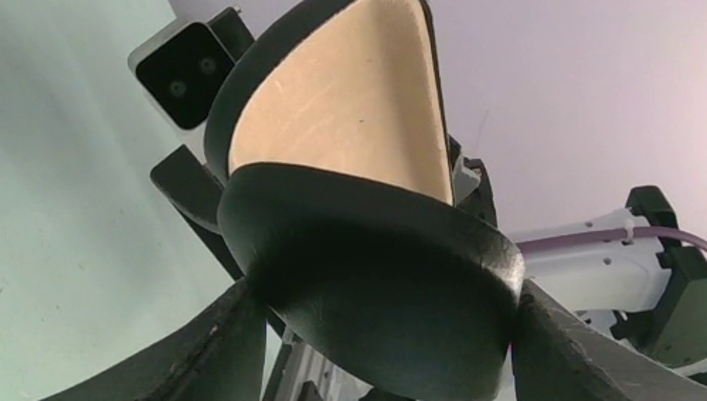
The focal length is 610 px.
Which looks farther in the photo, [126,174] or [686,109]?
[686,109]

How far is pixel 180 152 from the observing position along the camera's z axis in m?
0.278

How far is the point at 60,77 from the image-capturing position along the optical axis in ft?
1.514

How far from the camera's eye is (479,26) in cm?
75.5

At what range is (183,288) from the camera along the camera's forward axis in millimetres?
521

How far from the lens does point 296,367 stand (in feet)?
2.201

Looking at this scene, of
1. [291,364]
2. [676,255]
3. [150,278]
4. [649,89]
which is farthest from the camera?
[649,89]

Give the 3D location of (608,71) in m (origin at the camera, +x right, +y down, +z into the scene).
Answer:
(0.326, -0.164, 0.758)

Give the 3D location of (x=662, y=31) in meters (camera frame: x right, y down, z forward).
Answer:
(0.386, -0.211, 0.737)

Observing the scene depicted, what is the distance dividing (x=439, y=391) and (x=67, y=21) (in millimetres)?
472

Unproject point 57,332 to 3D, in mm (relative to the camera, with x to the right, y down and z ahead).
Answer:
(-172, 77, 365)

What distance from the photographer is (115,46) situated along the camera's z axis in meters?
0.559

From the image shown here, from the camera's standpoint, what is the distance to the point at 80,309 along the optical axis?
0.391 meters

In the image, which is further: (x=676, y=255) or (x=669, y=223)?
(x=669, y=223)

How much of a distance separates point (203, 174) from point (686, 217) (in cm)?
75.0

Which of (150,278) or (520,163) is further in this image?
(520,163)

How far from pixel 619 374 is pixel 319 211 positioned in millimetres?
57

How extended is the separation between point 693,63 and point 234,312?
0.799 m

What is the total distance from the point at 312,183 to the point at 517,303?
0.048m

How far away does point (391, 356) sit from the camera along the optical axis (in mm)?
130

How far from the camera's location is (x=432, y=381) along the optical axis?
0.438ft

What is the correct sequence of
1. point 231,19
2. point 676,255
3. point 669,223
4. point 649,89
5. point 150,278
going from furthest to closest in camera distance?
point 649,89 > point 150,278 > point 669,223 > point 676,255 > point 231,19
